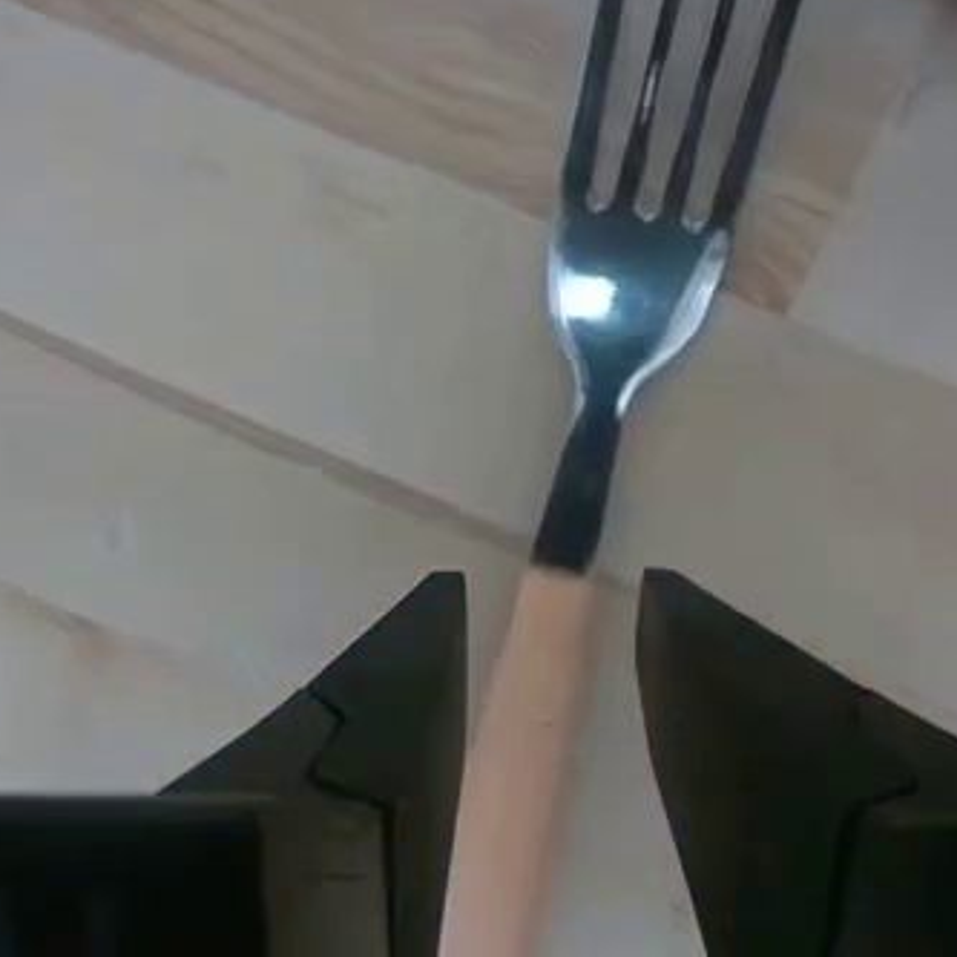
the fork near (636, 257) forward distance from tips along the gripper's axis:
3.1 cm
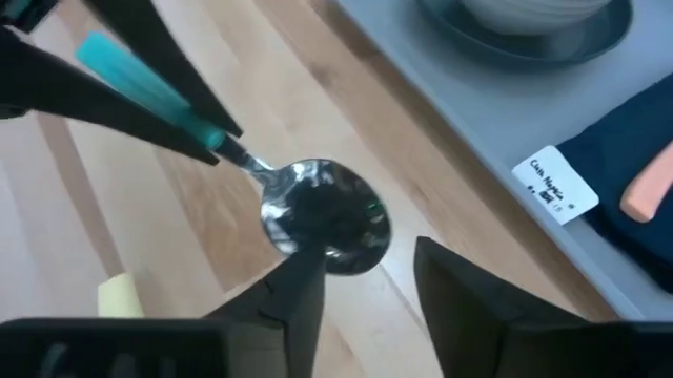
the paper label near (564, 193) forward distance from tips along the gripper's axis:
11.9 cm
